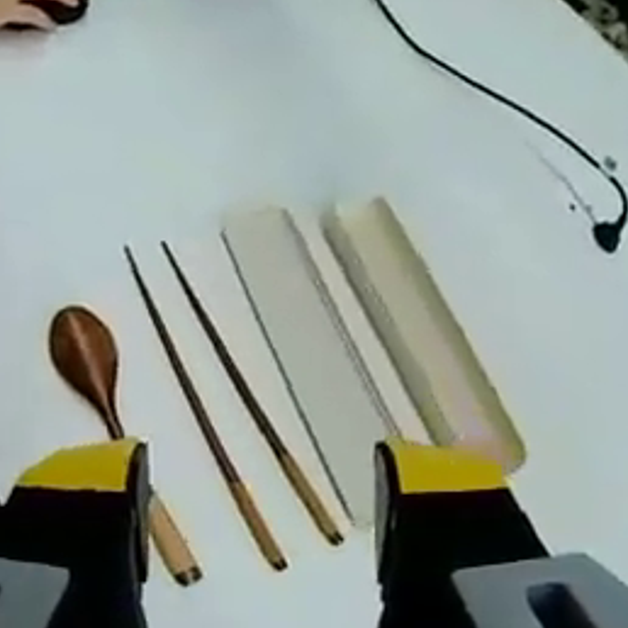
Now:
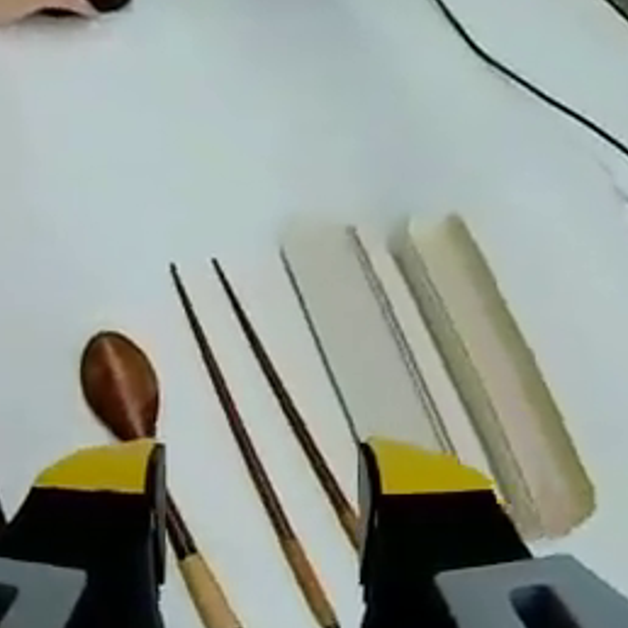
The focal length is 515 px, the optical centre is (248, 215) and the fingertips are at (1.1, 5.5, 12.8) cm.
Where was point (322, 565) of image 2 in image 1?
[267, 507]
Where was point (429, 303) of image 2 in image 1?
[358, 276]
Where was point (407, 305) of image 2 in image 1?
[338, 279]
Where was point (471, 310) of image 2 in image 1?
[398, 283]
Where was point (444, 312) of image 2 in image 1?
[372, 285]
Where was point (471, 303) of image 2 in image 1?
[398, 276]
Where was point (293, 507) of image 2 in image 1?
[238, 455]
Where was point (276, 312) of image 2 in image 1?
[218, 286]
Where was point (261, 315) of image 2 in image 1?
[205, 288]
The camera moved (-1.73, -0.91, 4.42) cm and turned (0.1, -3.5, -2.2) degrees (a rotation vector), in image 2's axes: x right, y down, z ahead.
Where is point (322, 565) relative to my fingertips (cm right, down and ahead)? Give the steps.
Same point in image 1: (267, 507)
Lens distortion: too large to triangulate
Depth ≈ 22.2 cm
Right of the camera ≈ 3.9 cm
Down from the camera ≈ 18.4 cm
From the fingertips = (right, down, depth) − fingertips = (3.9, 18.4, 22.2) − (1.1, 5.5, 12.8) = (2.8, 12.9, 9.4) cm
Between the fingers? no
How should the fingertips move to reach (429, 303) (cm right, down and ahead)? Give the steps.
Same point in image 1: (358, 276)
Lens distortion: too large to triangulate
Depth ≈ 31.8 cm
Right of the camera ≈ 11.8 cm
Down from the camera ≈ 5.7 cm
From the fingertips = (right, down, depth) − fingertips = (11.8, 5.7, 31.8) − (1.1, 5.5, 12.8) = (10.7, 0.2, 19.0) cm
Between the fingers? no
